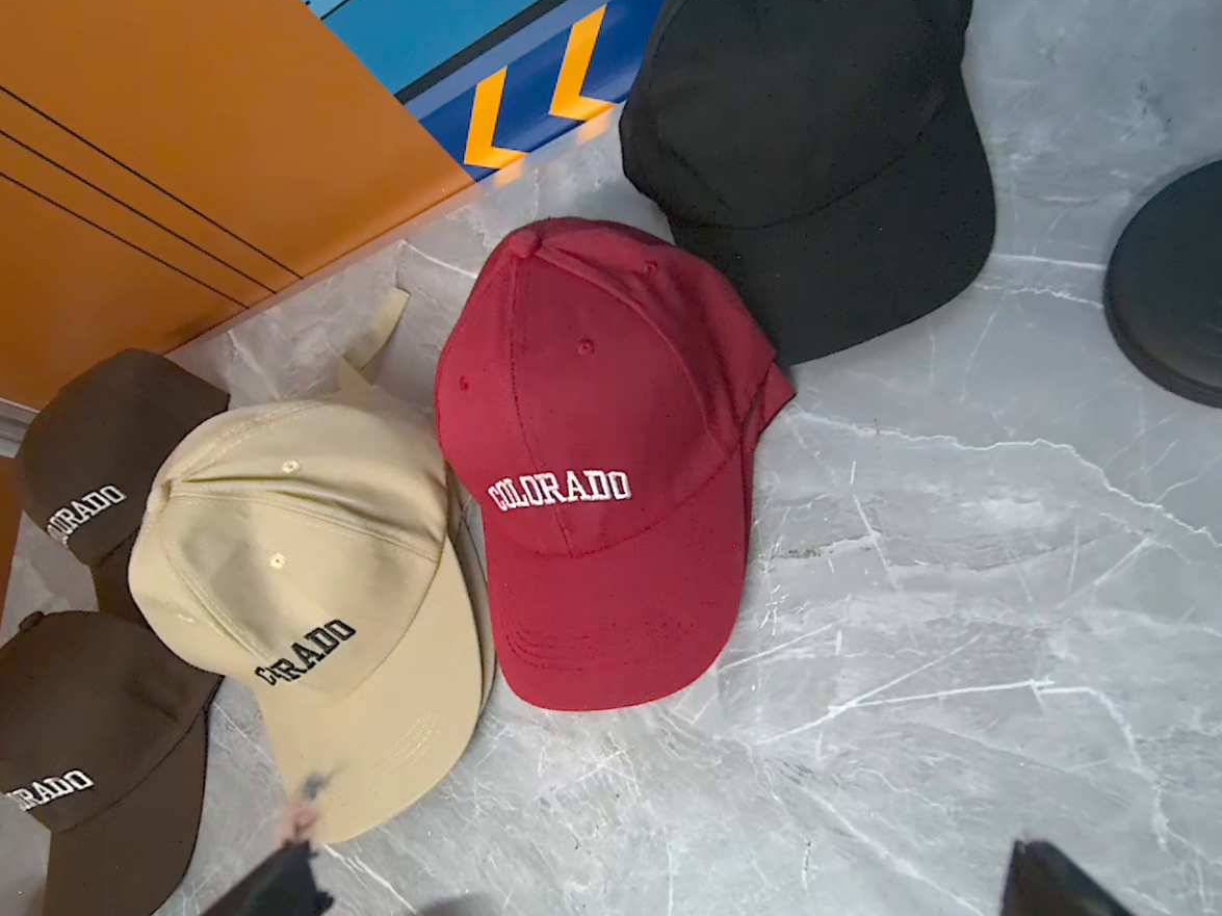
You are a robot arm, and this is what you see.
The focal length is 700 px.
**Cutting away the image from the top down, is the beige cap at (297, 575) gone before the red cap at (616, 389)?**
No

**With y pointing up, when moving the mouse from the red cap at (616, 389) to the beige cap at (297, 575), is the vertical offset positive or negative?**
Negative

**To guide a person at the camera from the red cap at (616, 389) to the beige cap at (297, 575), do I say go right or left?**
Left

**If the column index for the red cap at (616, 389) were accidentally copied from the brown COLORADO cap at (96, 445), would it be too small or too large, with columns numbered left to right?**
Too small

**To drag the beige cap at (297, 575) away from the brown COLORADO cap at (96, 445), should I pull it rightward in the picture?**
Yes

**For a time-of-flight sensor at the lens, would the red cap at (616, 389) or the brown COLORADO cap at (96, 445) return its echo later? Answer the red cap at (616, 389) or the brown COLORADO cap at (96, 445).**
The brown COLORADO cap

